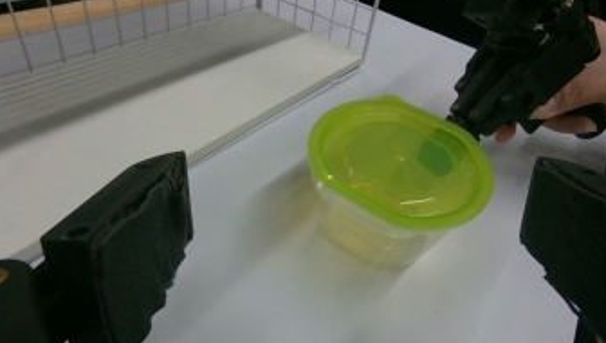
[request] Estimate the real-world distance between pixel (x=560, y=235) and pixel (x=321, y=6).
Options: 51.5 cm | 107.1 cm | 222.6 cm
[reply] 51.5 cm
[request] Depth reading at pixel (x=448, y=336)?
Options: 20.8 cm | 6.2 cm | 3.4 cm | 11.4 cm
[reply] 20.8 cm
[request] closer to camera: pixel (x=15, y=82) or pixel (x=359, y=60)?
Options: pixel (x=359, y=60) | pixel (x=15, y=82)
[reply] pixel (x=15, y=82)
[request] closer to camera: pixel (x=560, y=235) or pixel (x=529, y=138)?
Options: pixel (x=529, y=138) | pixel (x=560, y=235)
[reply] pixel (x=560, y=235)
[request] Find the distance between pixel (x=210, y=2) and the camera.
Options: 13.2 cm | 25.0 cm | 7.0 cm | 47.3 cm
[reply] 47.3 cm
[request] If you measured straight from pixel (x=448, y=336) to pixel (x=15, y=82) with a ruler, what would you get?
Options: 34.4 cm | 8.3 cm | 16.9 cm | 4.0 cm
[reply] 34.4 cm
[request] Compute the depth of pixel (x=321, y=6) in camera coordinates.
Options: 53.3 cm | 28.9 cm
[reply] 53.3 cm
